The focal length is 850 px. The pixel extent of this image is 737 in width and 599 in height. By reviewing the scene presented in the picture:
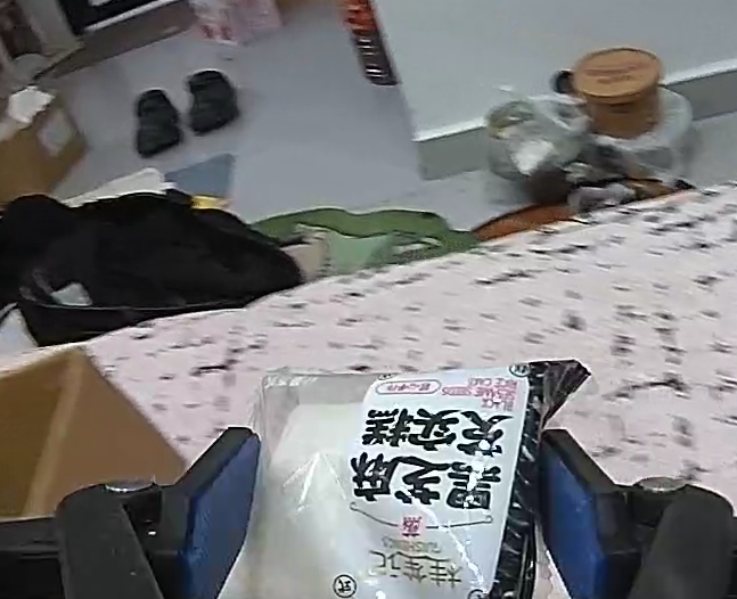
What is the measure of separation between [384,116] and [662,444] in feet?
4.809

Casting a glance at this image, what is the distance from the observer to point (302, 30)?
2.273 meters

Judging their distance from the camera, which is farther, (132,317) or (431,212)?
(431,212)

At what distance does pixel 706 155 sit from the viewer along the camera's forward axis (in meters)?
1.259

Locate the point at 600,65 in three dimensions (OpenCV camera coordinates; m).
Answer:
(0.355, -0.356, 1.235)

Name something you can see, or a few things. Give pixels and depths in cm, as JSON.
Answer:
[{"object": "white rice cake packet", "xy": [391, 506], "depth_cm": 12.2}]

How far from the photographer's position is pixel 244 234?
4.188ft

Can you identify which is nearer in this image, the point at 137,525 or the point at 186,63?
the point at 137,525

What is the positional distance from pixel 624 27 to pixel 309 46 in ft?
3.500

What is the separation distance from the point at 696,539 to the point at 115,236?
1.192 metres

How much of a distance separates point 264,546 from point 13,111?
213.5cm

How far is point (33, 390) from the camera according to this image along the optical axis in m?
0.339

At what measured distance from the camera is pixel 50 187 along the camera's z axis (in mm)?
1973

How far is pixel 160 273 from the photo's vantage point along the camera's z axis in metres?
1.170

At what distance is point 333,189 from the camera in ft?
5.077

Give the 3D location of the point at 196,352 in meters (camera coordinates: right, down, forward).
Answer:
(-0.094, 0.029, 0.461)

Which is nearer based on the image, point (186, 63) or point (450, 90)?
point (450, 90)

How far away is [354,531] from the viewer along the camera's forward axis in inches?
4.78
